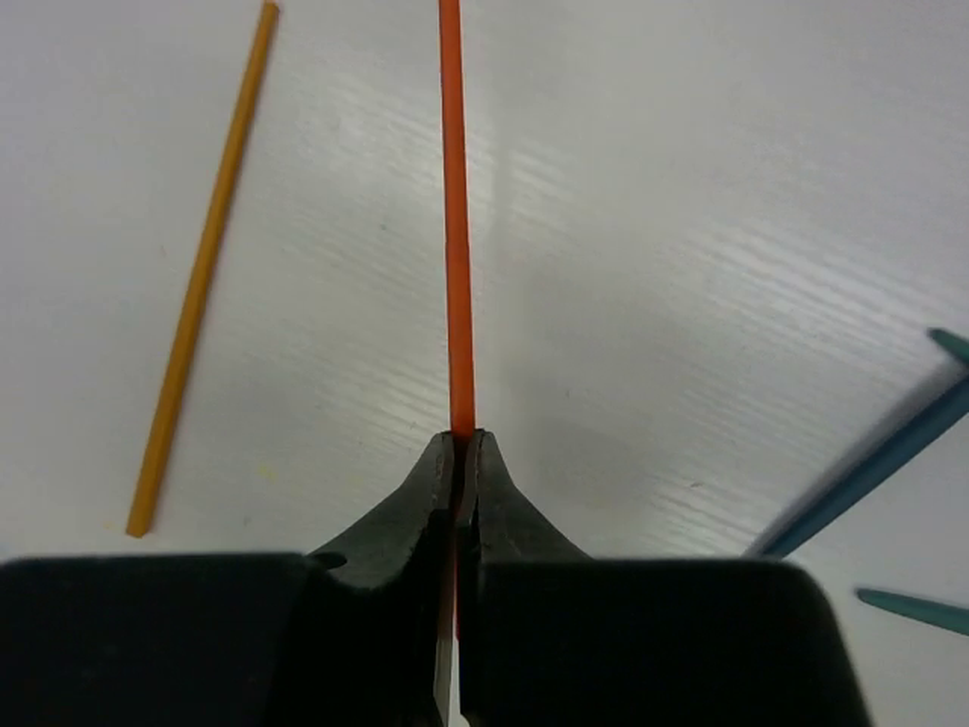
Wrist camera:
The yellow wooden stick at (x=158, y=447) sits 0.206 meters from the camera.
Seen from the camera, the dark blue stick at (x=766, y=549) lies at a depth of 0.188 meters.
